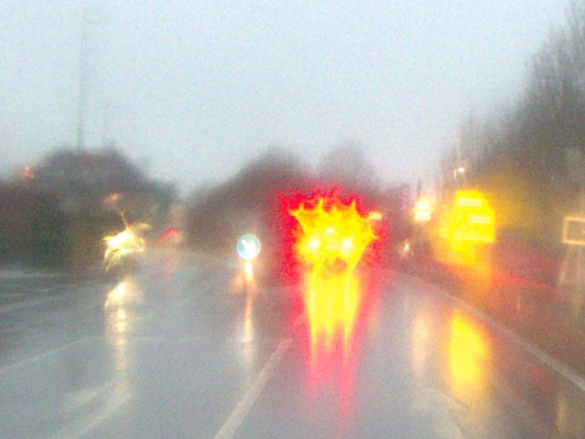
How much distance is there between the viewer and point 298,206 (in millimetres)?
33456

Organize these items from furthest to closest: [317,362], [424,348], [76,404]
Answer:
[424,348] > [317,362] > [76,404]

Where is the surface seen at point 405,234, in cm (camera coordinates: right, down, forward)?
(463, 60, 5276)

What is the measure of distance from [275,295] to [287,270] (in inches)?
208

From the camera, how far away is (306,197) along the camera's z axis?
33.8 m

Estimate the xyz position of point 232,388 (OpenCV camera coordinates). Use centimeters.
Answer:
(-152, 411, 3327)

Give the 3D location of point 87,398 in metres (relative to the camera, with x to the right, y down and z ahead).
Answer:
(-1.90, 1.60, 12.36)

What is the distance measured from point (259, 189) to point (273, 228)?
100 centimetres

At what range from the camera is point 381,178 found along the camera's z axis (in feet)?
176

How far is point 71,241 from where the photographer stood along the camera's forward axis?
41932 millimetres

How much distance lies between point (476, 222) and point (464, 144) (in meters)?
2.74

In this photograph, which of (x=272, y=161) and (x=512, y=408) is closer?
(x=272, y=161)

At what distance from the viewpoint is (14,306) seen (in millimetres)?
40996

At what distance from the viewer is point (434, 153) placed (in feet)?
152

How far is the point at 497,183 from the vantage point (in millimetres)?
46095

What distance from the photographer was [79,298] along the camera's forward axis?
4189 cm

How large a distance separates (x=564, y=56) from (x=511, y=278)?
15.3 m

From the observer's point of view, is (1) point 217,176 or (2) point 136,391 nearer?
(2) point 136,391

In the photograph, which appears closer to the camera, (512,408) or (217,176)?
(217,176)

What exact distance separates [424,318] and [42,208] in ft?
51.9

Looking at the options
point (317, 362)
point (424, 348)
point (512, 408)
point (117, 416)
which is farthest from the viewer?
point (424, 348)

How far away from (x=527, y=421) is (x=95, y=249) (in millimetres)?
16378

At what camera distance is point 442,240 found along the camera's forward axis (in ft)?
152
